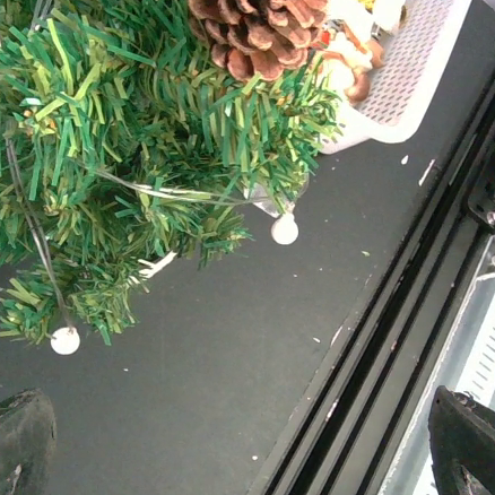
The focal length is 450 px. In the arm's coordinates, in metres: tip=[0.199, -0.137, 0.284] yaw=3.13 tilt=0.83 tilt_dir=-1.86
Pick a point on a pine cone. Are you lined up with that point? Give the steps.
Pine cone: pixel (259, 29)
Spot straight below the gripper: (146, 418)
Gap right in the image ≈ 0.002 m
Gap up in the image ≈ 0.104 m
Image right, in the arm's axes = (cos(yaw), sin(yaw)) = (cos(3.13), sin(3.13)) = (-1.000, 0.012)
Image up, in the arm's axes = (-sin(yaw), cos(yaw)) = (-0.012, -1.000)
Move = gap right * image right + gap up * image up = 0.002 * (-1.000, 0.012) + 0.104 * (-0.012, -1.000) = (-0.003, -0.104) m
Goal = tip + move = (0.199, -0.137) + (-0.003, -0.104) = (0.196, -0.241) m
Length of the move = sqrt((-0.003)^2 + (-0.104)^2) = 0.104 m
Lined up (within 0.02 m)? 0.104 >= 0.02, so no
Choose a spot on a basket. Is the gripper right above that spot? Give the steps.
Basket: pixel (390, 116)
Spot straight below the gripper: (146, 418)
Gap right in the image ≈ 0.193 m
Gap up in the image ≈ 0.262 m
Image right, in the arm's axes = (cos(yaw), sin(yaw)) = (cos(3.13), sin(3.13)) = (-1.000, 0.012)
Image up, in the arm's axes = (-sin(yaw), cos(yaw)) = (-0.012, -1.000)
Move = gap right * image right + gap up * image up = 0.193 * (-1.000, 0.012) + 0.262 * (-0.012, -1.000) = (-0.196, -0.260) m
Goal = tip + move = (0.199, -0.137) + (-0.196, -0.260) = (0.003, -0.397) m
Length of the move = sqrt((-0.196)^2 + (-0.260)^2) = 0.326 m
Lined up (within 0.02 m)? 0.326 >= 0.02, so no
